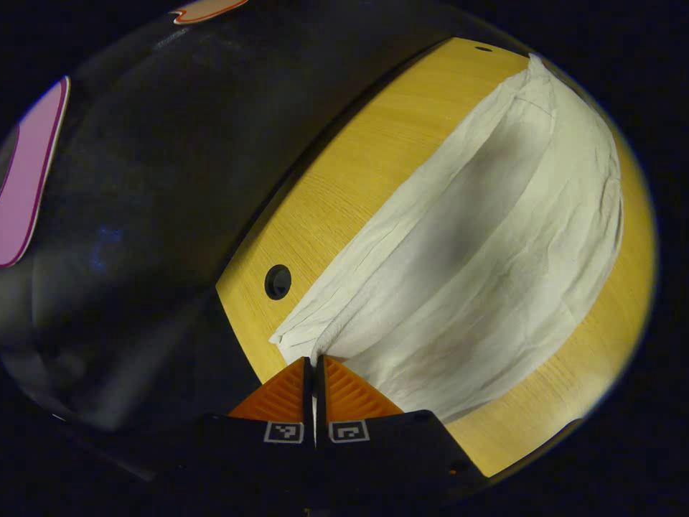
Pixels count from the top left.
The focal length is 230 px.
Relative to the point at column 442, row 172, how far back does the point at column 364, row 103 sit in centimetres? Round it. Use a full sentence.
The point at column 364, row 103 sits deeper in the scene than the point at column 442, row 172, by 11 cm.
Between the point at column 433, row 138 and the point at column 338, row 374, what's closest to the camera? Use a full sentence.
Of the point at column 433, row 138 and the point at column 338, row 374, nearest the camera position is the point at column 338, row 374.
How far off is the point at column 255, row 399 from whoever took this picture in centimetres? Round it. Use a full sentence.
The camera's distance to the point at column 255, row 399 comes out to 8 cm.
Between the point at column 350, row 106 and the point at column 367, row 416, what's closest to the camera? Use a full sentence.
The point at column 350, row 106 and the point at column 367, row 416 differ in depth, and the closer of them is the point at column 367, row 416.
How far is the point at column 367, row 416 from the point at column 442, row 172 in centimetres? Round it. Use a full sentence.
The point at column 442, row 172 lies at a distance from the point at column 367, row 416 of about 24 cm.
